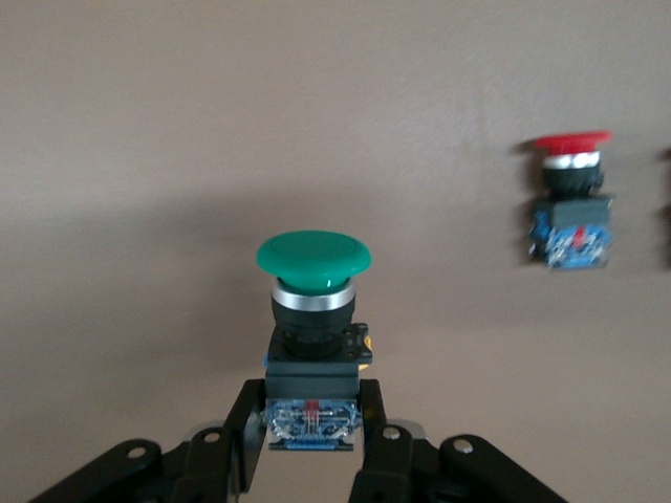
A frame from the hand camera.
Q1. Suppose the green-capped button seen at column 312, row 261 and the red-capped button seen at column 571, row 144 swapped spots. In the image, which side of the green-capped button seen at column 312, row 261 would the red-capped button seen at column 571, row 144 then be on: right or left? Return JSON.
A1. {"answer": "left"}

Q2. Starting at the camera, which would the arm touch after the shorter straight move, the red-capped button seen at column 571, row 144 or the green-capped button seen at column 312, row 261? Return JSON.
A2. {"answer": "the green-capped button"}

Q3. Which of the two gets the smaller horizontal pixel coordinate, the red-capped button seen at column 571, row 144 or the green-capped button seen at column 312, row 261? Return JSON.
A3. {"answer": "the green-capped button"}

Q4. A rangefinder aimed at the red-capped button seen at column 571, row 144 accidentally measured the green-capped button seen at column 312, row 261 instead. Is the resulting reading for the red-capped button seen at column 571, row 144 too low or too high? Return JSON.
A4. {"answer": "too low"}

